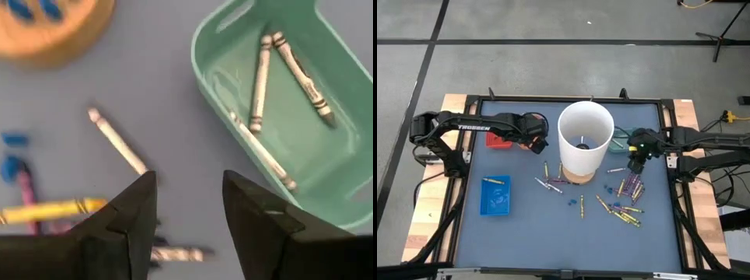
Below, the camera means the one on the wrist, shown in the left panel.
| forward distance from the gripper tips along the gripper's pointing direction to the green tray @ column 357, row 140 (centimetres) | 9.7 |
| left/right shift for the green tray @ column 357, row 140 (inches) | right: 5.6 |
